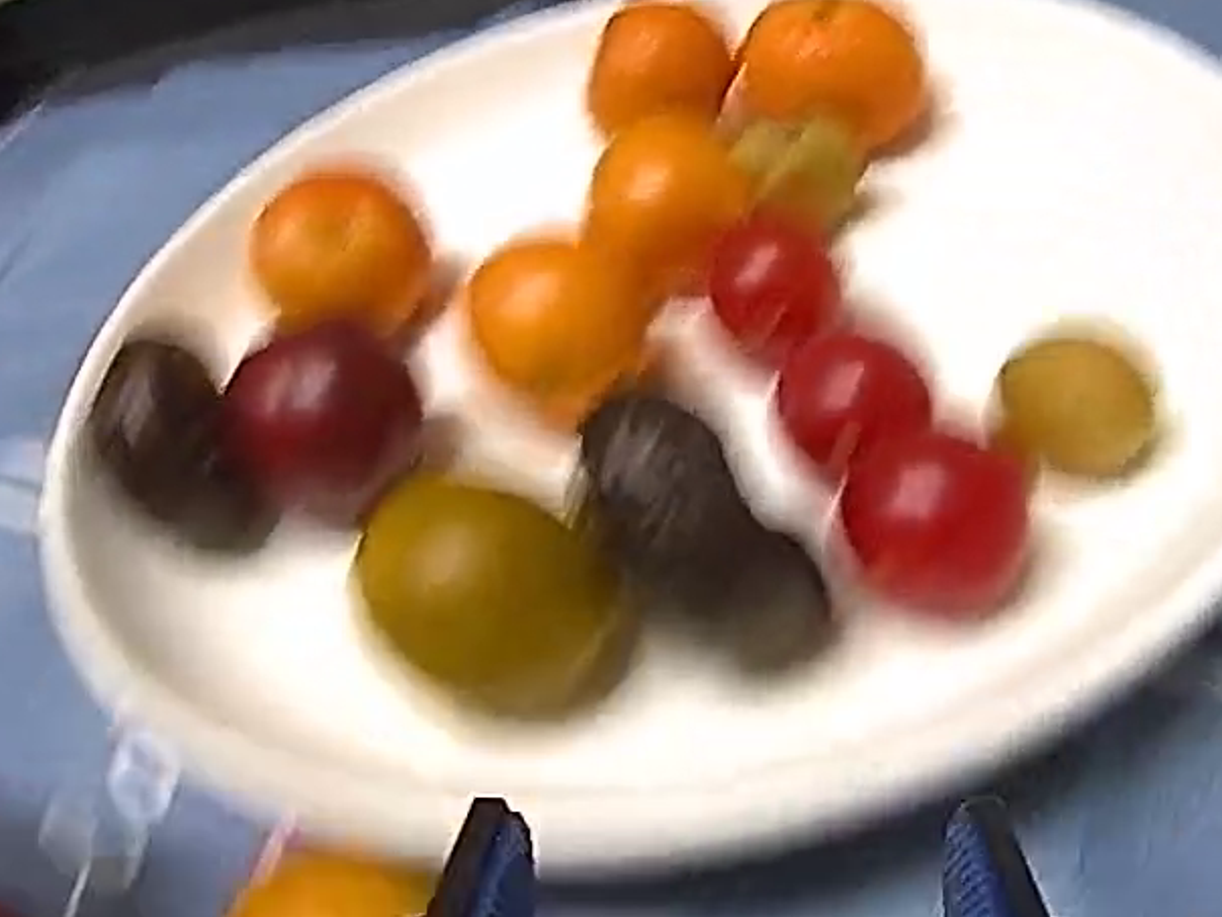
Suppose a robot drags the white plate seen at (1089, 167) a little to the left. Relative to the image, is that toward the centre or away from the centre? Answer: toward the centre
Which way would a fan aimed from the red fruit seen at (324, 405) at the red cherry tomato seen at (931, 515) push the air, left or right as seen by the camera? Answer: right
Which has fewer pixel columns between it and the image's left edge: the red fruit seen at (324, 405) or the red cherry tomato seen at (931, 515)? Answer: the red fruit
